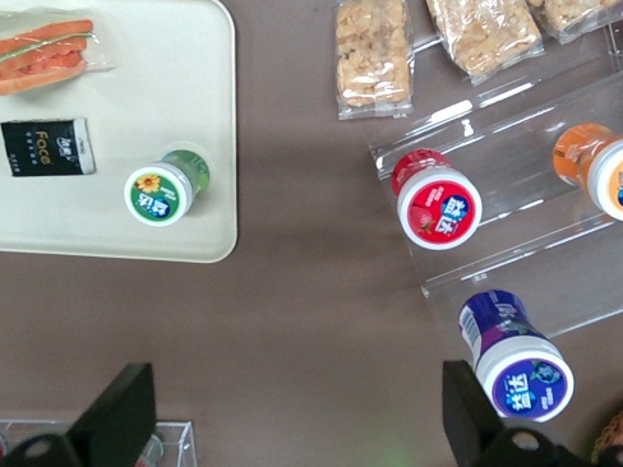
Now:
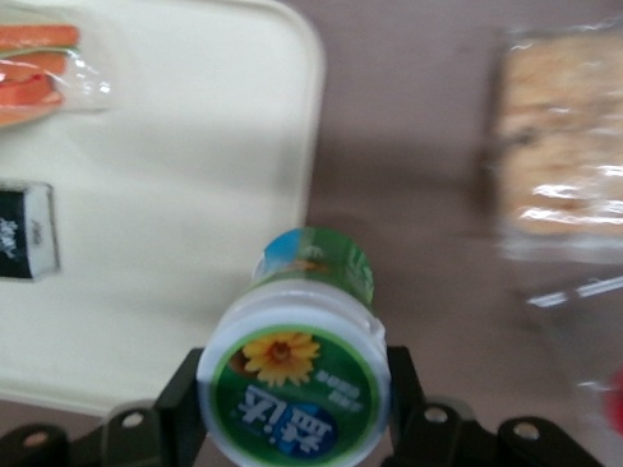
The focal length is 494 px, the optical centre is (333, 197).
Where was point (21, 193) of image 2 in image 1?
[70, 121]
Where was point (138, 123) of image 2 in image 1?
[133, 73]
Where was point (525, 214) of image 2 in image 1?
[345, 93]
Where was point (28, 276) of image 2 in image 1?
[79, 171]
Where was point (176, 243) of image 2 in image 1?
[165, 145]
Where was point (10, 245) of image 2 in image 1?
[68, 152]
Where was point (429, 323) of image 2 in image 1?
[322, 177]
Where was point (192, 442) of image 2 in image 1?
on the gripper
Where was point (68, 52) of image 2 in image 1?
[88, 35]
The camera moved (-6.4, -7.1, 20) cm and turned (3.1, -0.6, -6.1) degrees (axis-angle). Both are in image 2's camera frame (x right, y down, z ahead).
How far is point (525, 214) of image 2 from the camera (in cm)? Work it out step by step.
Same point in image 1: (345, 93)
Lens distortion: small
Without the rotation = (345, 93) rotated by (-3.1, 0.6, 6.1) degrees = (359, 123)
Parallax in x = 359 - 525 = -166 px
Pixels from centre = 359 - 333 = 26 px
Depth = (focal length × move right - pixels from centre × move ahead) / parallax = (494 × (-6.4) - 26 × 20) / (-166) = (-3161.6 - 520) / (-166) = -3681.6 / (-166) = 22.2 cm
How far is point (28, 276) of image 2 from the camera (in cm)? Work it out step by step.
Same point in image 1: (79, 171)
Lens distortion: small
Without the rotation = (79, 171) rotated by (-3.1, 0.6, 6.1) degrees = (89, 171)
Parallax in y = 171 - 276 = -105 px
Pixels from centre = 171 - 197 = -26 px
Depth = (focal length × move down - pixels from centre × move ahead) / parallax = (494 × (-7.1) - (-26) × 20) / (-105) = (-3507.4 - (-520)) / (-105) = -2987.4 / (-105) = 28.5 cm
